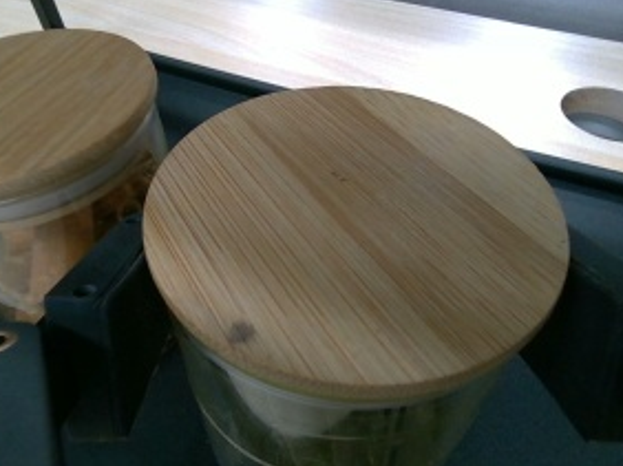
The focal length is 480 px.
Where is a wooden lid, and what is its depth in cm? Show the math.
Pixel: (356, 237)
Edges: (146, 245), (564, 245)
Size in pixels = 564 - 146 = 418 px
Actual size ~ 6.4 cm
Distance from the camera = focal length * actual size / size in pixels = 480 * 6.4 / 418 = 7.3 cm
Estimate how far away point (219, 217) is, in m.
0.077
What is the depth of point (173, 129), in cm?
28.1
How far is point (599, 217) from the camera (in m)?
0.224
